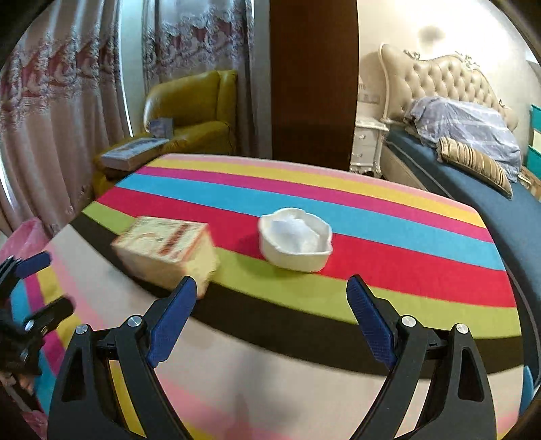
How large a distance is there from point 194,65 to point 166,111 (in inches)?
21.01

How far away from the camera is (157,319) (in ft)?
0.237

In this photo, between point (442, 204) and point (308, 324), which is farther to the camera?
point (442, 204)

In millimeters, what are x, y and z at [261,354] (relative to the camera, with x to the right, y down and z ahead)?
(-8, 101, 138)

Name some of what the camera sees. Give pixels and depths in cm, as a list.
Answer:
- white bowl (296,242): 19.0 cm
- carton (166,250): 15.6 cm

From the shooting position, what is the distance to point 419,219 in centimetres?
25.5

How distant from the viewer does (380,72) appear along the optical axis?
122.5cm

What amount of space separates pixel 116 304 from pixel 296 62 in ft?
2.262

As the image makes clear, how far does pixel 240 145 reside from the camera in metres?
1.680

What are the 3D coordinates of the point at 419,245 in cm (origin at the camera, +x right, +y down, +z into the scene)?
(18.7, 2.7, 21.6)

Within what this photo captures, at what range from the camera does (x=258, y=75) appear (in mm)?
1199

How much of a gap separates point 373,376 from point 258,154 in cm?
173.8

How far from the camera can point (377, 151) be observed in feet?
4.593

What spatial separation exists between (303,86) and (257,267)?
0.568 metres

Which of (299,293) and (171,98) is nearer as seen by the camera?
(299,293)

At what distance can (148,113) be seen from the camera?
4.335ft

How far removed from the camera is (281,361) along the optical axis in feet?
0.436

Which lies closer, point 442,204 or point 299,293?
point 299,293
